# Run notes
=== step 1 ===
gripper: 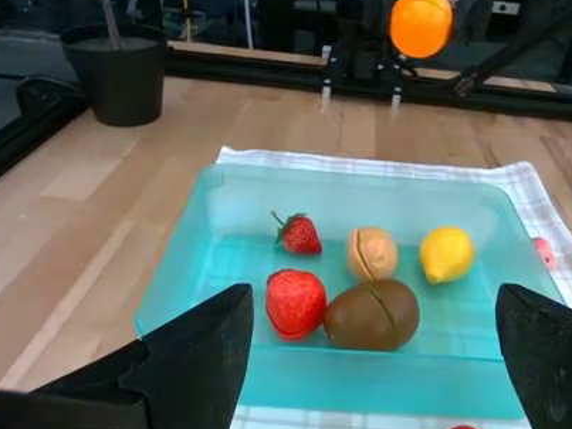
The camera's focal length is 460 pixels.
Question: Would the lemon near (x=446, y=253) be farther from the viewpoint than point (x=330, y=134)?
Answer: no

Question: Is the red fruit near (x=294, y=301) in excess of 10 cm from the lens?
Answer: yes

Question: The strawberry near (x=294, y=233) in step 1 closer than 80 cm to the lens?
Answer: yes

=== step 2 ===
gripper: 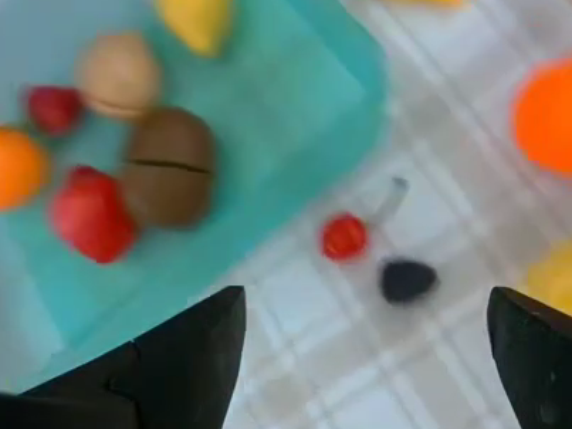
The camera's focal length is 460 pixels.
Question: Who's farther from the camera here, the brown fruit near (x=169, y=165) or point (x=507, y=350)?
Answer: the brown fruit near (x=169, y=165)

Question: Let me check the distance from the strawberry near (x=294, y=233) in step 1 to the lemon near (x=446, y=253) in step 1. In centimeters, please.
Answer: 12.5 cm

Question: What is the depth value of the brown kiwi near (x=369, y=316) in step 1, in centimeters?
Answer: 28.8 cm

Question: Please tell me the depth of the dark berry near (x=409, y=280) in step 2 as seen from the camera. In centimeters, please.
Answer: 20.9 cm

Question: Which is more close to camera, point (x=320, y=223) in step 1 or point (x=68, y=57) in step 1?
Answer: point (x=320, y=223) in step 1

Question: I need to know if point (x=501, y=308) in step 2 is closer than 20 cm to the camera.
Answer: yes

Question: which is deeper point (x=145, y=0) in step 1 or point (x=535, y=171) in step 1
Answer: point (x=145, y=0) in step 1

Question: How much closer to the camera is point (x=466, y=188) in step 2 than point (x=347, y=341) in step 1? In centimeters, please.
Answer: 6.6 cm

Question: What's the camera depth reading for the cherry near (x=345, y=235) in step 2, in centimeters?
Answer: 22.4 cm

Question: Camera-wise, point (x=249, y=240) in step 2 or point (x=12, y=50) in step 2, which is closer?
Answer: point (x=249, y=240) in step 2

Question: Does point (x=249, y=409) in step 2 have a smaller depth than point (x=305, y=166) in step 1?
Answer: yes

